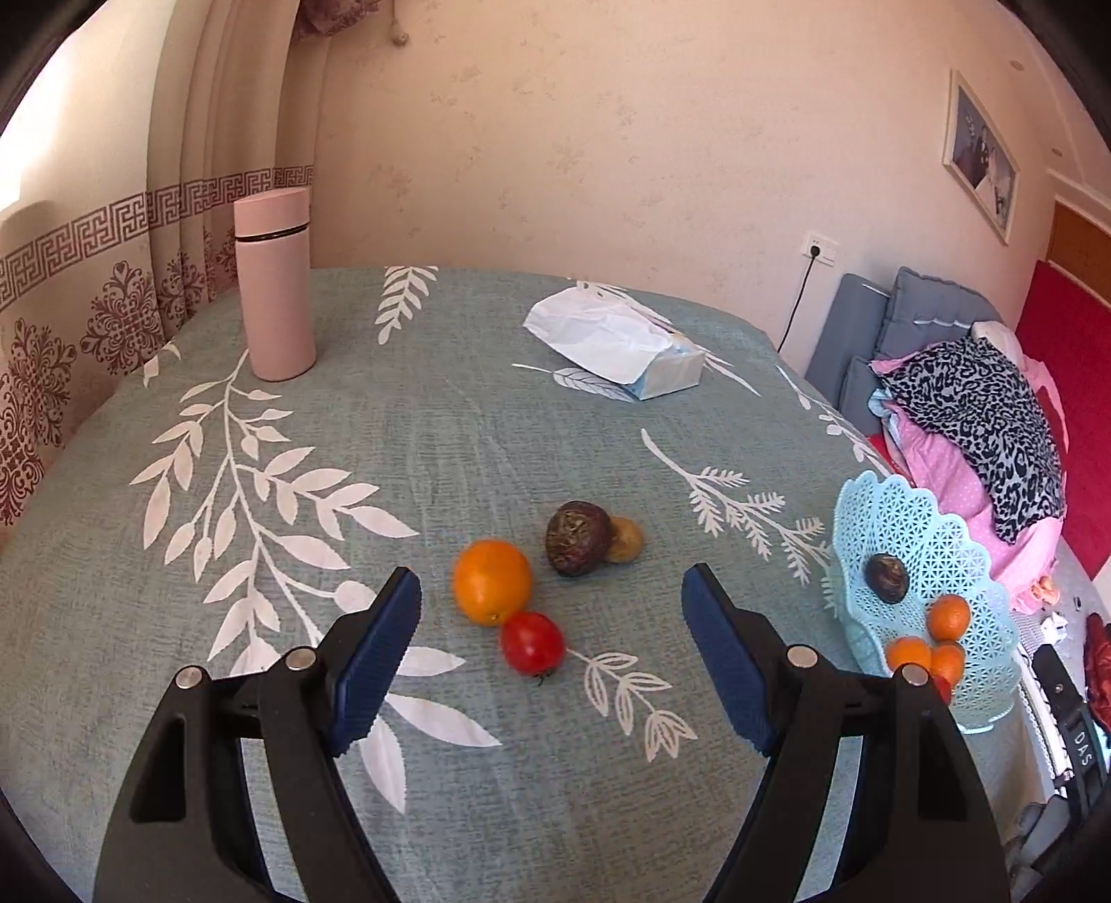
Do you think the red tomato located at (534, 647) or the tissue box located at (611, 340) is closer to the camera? the red tomato
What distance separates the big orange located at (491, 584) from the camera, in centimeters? 18.3 centimeters
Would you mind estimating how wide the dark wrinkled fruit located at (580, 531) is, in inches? 1.3 inches
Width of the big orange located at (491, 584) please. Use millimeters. 39 millimeters
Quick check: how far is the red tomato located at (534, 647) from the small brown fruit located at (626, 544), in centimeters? 8.2 centimeters
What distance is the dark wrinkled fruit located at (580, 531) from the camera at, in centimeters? 21.4 centimeters
